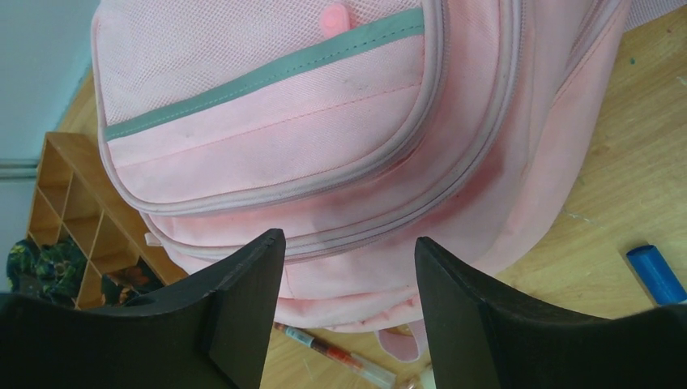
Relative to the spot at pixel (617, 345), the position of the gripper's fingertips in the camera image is higher.
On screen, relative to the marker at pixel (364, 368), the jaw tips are higher.
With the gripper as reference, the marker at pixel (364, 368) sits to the right.
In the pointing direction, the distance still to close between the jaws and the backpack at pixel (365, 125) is 0.03 meters.
